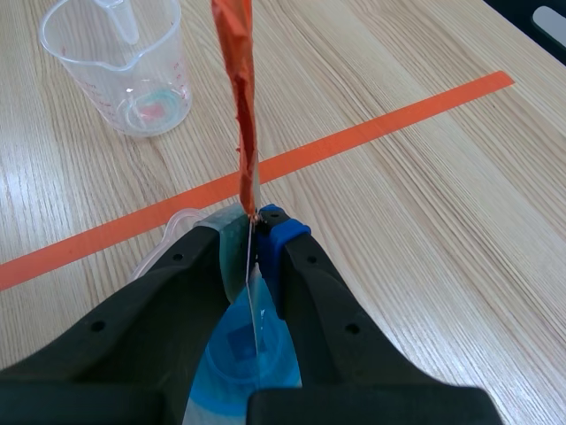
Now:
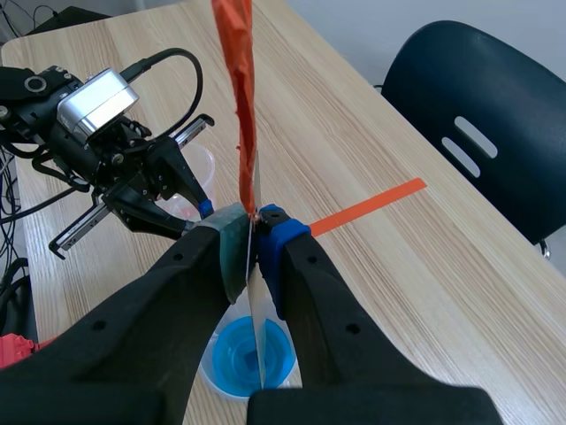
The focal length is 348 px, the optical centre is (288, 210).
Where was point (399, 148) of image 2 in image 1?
[468, 31]
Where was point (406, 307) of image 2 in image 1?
[497, 260]
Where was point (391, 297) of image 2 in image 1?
[471, 244]
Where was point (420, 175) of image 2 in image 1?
[504, 68]
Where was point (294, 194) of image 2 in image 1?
[312, 90]
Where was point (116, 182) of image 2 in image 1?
out of view
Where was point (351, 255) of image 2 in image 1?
[404, 178]
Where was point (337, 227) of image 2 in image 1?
[380, 136]
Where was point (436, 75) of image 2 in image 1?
out of view
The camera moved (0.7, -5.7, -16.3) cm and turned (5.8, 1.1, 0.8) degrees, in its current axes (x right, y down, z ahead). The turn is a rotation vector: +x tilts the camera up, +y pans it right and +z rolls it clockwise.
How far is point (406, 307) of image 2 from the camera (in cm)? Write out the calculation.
Same point in image 1: (497, 260)
Lens distortion: small
Without the rotation = (497, 260) rotated by (-5.8, -1.1, -0.8) degrees = (493, 293)
Disparity in x = 493 - 406 = 87 px
Pixels from centre = 493 - 288 = 205 px
Depth = (focal length * move right - pixels from centre * move ahead) / disparity = (348 * 0.7 - 205 * (-16.3)) / 87 = (243.6 - (-3341.5)) / 87 = 3585.1 / 87 = 41.2 cm
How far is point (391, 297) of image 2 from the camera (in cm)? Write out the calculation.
Same point in image 1: (471, 244)
Lens distortion: small
Without the rotation = (471, 244) rotated by (-5.8, -1.1, -0.8) degrees = (466, 277)
Disparity in x = 466 - 391 = 75 px
Pixels from centre = 466 - 288 = 178 px
Depth = (focal length * move right - pixels from centre * move ahead) / disparity = (348 * 0.7 - 178 * (-16.3)) / 75 = (243.6 - (-2901.4)) / 75 = 3145 / 75 = 41.9 cm
